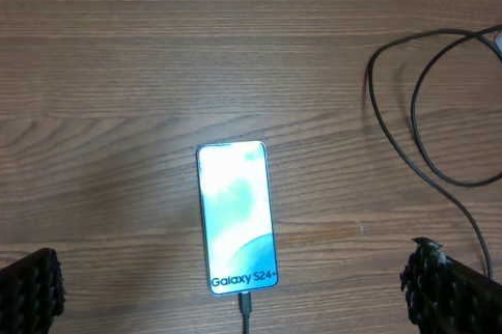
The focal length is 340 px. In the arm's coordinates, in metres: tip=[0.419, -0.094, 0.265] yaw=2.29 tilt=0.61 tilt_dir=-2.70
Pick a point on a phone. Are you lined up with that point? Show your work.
Phone: at (240, 249)
Going straight down, the gripper lands at: (174, 210)
Error right in the image ≈ 0.069 m
Error up in the image ≈ -0.041 m
Image right, in the arm's axes = (cos(yaw), sin(yaw)) = (cos(2.29), sin(2.29)) = (-0.659, 0.752)
Image up, in the arm's axes = (-sin(yaw), cos(yaw)) = (-0.752, -0.659)
Move = error right × image right + error up × image up = 0.069 × (-0.659, 0.752) + (-0.041) × (-0.752, -0.659) = (-0.015, 0.079) m
New position = tip + move = (0.419, -0.094) + (-0.015, 0.079) = (0.404, -0.015) m
Distance to move = √((-0.015)² + 0.079²) = 0.080 m
Lined up (within 0.02 m)? 0.080 ≥ 0.02, so no
